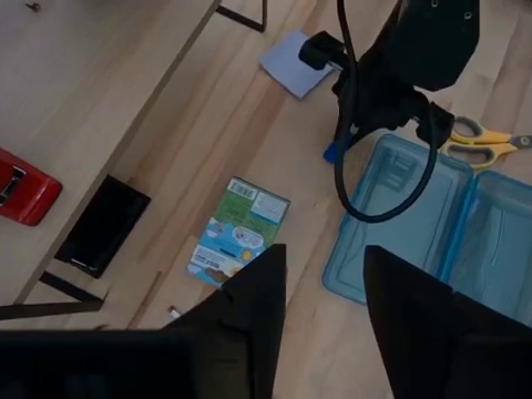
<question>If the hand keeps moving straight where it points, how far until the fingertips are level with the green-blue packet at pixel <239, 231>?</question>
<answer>roughly 25.6 cm</answer>
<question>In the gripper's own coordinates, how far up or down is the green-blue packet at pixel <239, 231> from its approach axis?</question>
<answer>10.5 cm down</answer>
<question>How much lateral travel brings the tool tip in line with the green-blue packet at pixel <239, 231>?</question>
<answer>7.3 cm left</answer>
